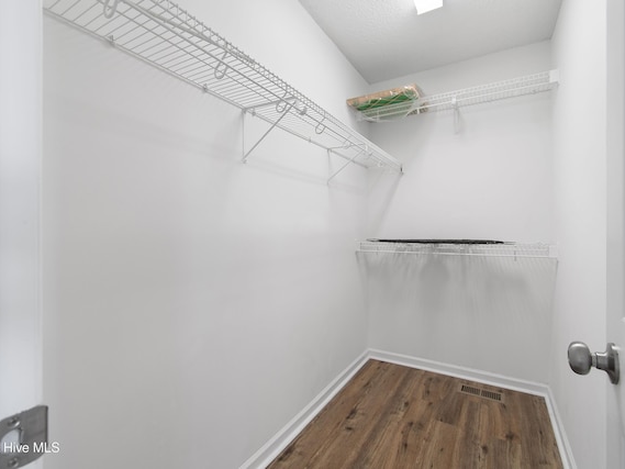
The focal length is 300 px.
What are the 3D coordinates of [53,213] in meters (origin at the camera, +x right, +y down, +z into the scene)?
(-0.69, -0.06, 0.78)

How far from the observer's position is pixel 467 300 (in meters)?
2.39

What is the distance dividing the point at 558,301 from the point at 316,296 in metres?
1.53

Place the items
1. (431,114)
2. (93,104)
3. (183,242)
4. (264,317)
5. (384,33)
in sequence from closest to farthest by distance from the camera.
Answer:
1. (93,104)
2. (183,242)
3. (264,317)
4. (384,33)
5. (431,114)

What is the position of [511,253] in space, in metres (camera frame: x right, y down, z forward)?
(1.48, 0.14, 2.22)

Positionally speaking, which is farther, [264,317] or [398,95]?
[398,95]

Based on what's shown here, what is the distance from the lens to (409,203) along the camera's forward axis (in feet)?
8.55

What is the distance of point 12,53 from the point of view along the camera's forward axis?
1.23 ft

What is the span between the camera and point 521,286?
2212 millimetres

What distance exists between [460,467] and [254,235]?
5.14 feet

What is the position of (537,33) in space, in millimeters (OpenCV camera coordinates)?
(1571, -1403, 2082)

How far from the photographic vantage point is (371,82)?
2.78 metres

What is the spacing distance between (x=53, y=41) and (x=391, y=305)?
2.63 m

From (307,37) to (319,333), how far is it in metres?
1.93

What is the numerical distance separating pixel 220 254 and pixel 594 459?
1.65m

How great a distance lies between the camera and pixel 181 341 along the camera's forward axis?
112 cm

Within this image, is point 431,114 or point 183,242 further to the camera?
point 431,114

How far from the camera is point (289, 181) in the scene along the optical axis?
172 centimetres

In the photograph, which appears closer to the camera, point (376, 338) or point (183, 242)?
point (183, 242)

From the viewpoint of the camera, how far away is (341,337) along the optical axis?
7.55ft

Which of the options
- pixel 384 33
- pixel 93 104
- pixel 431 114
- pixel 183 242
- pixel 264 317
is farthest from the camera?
pixel 431 114

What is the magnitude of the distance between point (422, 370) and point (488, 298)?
81cm

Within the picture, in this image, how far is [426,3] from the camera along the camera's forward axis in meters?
1.77
